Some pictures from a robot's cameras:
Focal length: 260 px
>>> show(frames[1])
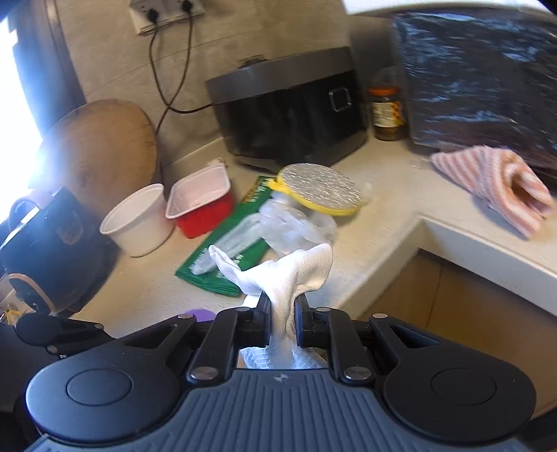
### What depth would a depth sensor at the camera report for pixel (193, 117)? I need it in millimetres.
Around 647 mm

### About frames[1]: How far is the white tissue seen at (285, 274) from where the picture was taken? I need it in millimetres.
Around 131 mm

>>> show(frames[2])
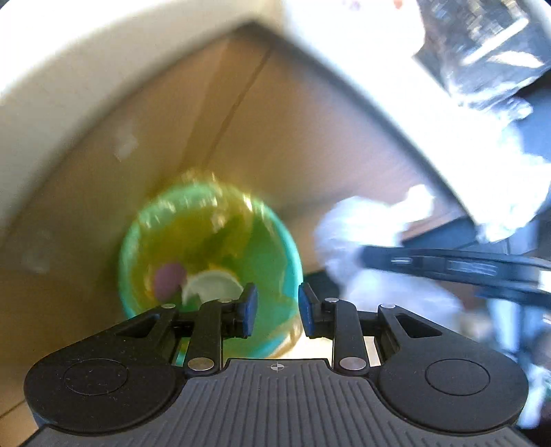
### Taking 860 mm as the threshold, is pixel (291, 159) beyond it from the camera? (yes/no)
No

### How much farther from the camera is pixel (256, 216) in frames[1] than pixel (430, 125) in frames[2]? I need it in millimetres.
79 mm

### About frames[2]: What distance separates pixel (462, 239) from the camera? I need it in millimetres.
Around 362 mm

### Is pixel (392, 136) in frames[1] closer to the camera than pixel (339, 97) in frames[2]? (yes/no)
No

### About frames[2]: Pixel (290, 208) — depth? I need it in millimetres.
Around 465 mm

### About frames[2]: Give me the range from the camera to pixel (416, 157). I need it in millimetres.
Around 293 mm

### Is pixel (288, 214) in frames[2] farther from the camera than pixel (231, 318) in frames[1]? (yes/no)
Yes

